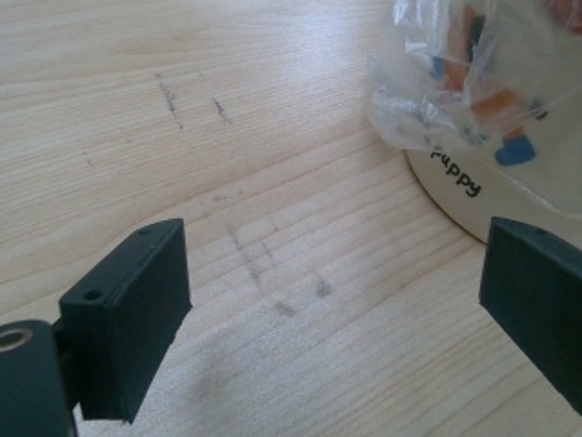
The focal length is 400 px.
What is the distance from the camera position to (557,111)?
0.346ft

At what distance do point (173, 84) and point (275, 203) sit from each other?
0.087m

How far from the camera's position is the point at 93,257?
0.147 meters

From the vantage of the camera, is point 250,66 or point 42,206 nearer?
point 42,206

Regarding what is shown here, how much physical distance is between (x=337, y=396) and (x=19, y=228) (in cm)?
13.3

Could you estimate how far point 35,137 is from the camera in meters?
0.175

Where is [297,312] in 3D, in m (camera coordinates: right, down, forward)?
(0.002, 0.033, 0.141)

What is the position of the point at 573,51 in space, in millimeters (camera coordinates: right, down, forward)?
(68, -40, 93)

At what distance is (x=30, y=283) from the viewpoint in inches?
5.52

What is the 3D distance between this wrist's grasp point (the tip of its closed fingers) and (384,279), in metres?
0.047

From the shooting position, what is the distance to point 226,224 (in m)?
0.158

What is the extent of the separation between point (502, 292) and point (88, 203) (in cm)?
15.0

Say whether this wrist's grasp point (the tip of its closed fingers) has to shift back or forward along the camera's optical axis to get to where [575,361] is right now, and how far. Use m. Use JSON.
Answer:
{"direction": "back", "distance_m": 0.043}

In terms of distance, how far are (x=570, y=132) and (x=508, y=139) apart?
0.058ft

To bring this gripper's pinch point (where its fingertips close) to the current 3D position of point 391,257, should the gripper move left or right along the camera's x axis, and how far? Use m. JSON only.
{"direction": "right", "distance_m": 0.028}

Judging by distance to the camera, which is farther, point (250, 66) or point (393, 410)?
point (250, 66)

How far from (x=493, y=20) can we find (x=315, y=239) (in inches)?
3.63

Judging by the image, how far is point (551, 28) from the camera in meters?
0.094

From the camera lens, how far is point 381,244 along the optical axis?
0.516 ft

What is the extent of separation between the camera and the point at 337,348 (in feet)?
0.442

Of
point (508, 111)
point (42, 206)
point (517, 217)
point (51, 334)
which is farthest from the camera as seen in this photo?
point (42, 206)

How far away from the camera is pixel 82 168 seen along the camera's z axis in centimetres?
16.8

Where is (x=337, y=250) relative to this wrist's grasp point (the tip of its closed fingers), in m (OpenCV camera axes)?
(0.007, 0.006, 0.042)

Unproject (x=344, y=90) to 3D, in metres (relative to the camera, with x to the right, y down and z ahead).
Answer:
(0.028, -0.067, 0.204)

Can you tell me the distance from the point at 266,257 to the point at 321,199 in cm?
3.6

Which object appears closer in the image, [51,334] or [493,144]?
[51,334]

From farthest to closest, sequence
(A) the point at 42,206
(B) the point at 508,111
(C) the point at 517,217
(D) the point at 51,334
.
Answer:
(A) the point at 42,206
(C) the point at 517,217
(B) the point at 508,111
(D) the point at 51,334
